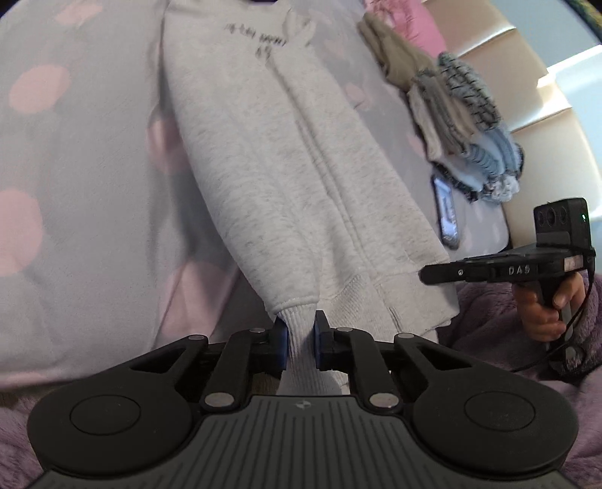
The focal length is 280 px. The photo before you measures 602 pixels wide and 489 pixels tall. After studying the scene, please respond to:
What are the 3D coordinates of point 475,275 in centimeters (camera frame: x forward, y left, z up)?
(24.5, -17.4, -2.3)

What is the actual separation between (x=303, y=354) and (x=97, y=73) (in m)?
0.325

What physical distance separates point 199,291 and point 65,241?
4.76 inches

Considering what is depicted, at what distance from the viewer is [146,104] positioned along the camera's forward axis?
220mm

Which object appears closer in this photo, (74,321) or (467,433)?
(467,433)

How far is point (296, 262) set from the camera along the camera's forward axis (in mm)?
152

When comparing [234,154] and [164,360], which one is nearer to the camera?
[164,360]

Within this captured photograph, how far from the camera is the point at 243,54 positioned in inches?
10.32

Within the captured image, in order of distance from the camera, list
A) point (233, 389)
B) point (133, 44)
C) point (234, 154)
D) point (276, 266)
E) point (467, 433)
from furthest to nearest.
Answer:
1. point (133, 44)
2. point (234, 154)
3. point (276, 266)
4. point (233, 389)
5. point (467, 433)

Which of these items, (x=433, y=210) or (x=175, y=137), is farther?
(x=433, y=210)

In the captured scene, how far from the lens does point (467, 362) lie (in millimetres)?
71

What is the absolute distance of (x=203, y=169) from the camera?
0.177m

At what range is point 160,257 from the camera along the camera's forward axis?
0.205 meters

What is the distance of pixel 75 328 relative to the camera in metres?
0.150

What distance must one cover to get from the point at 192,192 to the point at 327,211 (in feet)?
0.409

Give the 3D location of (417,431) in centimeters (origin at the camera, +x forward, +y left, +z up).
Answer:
(4.8, -2.4, -3.8)

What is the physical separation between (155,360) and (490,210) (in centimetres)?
105.0

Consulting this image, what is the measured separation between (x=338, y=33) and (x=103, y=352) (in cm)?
75.8

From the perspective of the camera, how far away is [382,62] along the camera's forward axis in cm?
60.8

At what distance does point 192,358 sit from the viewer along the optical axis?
80 mm

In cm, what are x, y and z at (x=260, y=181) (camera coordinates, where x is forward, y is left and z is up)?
(17.7, 2.7, 4.6)

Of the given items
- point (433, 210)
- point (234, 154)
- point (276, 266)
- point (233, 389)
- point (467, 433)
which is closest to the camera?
point (467, 433)

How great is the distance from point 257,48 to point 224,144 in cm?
21.9
